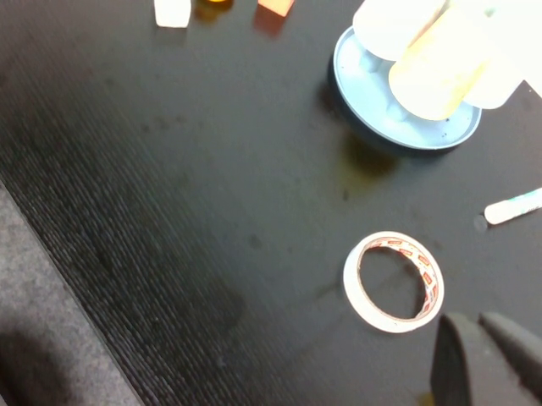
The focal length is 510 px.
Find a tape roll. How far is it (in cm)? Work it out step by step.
Position in the image: (392, 240)
Edges: (369, 235), (416, 328)
Apparent size = sqrt((416 - 369)**2 + (328 - 235)**2) = 104 px
True size ~ 9.1 cm
Depth = focal length * true size / apparent size = 510 * 9.1 / 104 = 44.6 cm
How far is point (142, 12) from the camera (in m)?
0.529
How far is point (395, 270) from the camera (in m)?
0.486
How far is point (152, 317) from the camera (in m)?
0.404
